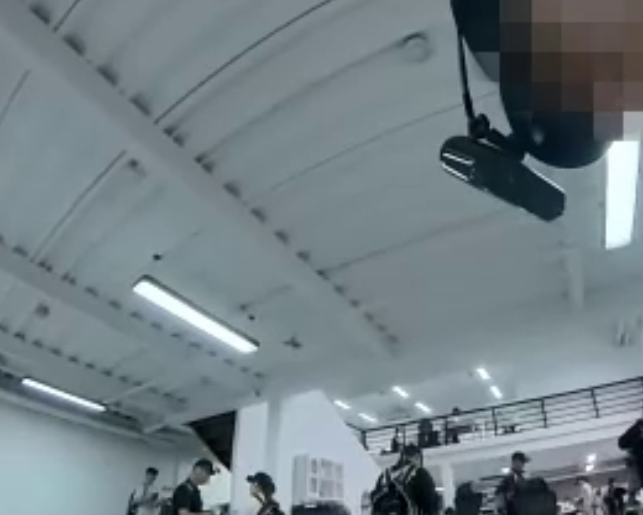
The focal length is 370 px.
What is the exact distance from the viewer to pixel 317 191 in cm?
248.5

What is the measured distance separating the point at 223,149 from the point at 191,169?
0.215 meters

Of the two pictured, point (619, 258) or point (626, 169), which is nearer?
point (626, 169)

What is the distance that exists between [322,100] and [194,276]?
1841 millimetres

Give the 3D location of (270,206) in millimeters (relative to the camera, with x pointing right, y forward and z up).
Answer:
(-335, 2617, 337)

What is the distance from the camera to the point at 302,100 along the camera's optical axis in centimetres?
203.9

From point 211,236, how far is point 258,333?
1.359 metres

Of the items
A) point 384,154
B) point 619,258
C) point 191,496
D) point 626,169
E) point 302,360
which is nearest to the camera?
point 626,169

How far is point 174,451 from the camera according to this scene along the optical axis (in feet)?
17.505

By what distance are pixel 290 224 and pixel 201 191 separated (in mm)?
645

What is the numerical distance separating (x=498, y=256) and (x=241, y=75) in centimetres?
209.5

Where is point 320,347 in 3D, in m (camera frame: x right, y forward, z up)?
(-0.035, 4.018, -0.963)

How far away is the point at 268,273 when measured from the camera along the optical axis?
312.3 cm

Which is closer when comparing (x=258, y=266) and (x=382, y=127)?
(x=382, y=127)

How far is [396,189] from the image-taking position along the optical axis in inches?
94.37

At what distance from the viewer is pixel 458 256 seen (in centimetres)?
277.8

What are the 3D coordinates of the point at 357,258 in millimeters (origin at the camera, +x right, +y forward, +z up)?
(270, 2929, -5)

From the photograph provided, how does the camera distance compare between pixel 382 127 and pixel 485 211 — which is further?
pixel 485 211

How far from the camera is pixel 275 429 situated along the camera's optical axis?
4053 millimetres

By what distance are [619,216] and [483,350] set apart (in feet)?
6.209

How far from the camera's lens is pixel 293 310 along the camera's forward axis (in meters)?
3.513

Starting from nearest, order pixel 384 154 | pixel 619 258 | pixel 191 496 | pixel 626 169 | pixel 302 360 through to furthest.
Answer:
1. pixel 626 169
2. pixel 384 154
3. pixel 619 258
4. pixel 191 496
5. pixel 302 360

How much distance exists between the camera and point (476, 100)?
1878 millimetres
